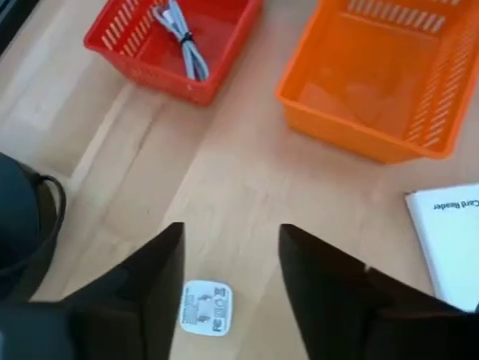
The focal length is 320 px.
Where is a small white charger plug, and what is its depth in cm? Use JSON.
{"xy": [204, 307], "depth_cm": 20.2}
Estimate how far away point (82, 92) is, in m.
0.307
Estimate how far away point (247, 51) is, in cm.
29.7
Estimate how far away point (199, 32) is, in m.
0.308
